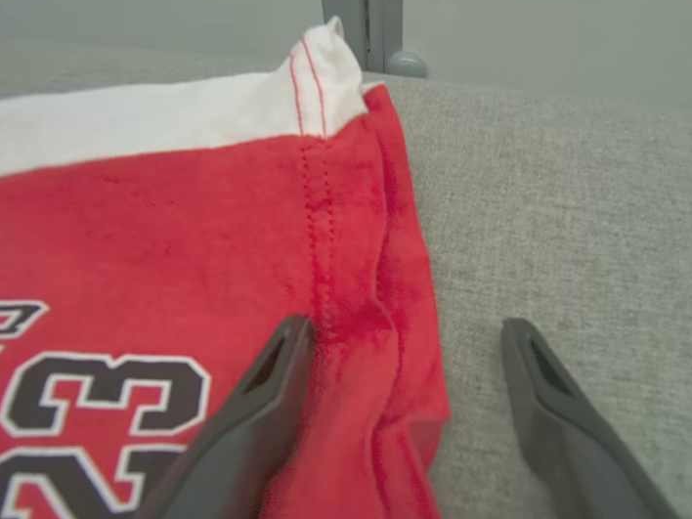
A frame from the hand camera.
Input: Which of the surface at (603, 518) and the surface at (168, 39) is at the greater distance from the camera?
Output: surface at (168, 39)
Input: The surface at (551, 263): less than 0.06 metres from camera? Answer yes or no.
Output: no
Input: Which is nearer to the camera, would you say: the surface at (603, 451) or the surface at (496, 320)?
Output: surface at (603, 451)
Input: Estimate how far the surface at (603, 451) lies from the surface at (551, 263) in the physical scene. Answer in metres. Digits only.
Output: 0.058
Input: How much distance lies between the surface at (496, 320) and the surface at (603, 518), point to point, in metres? Digits only.
Output: 0.051
Input: Camera-to-surface at (232, 201) range, in metres? Digits only.
Output: 0.130
Input: For this image, determine the depth of the surface at (618, 175). Answer in metres. Digits only.
Output: 0.141
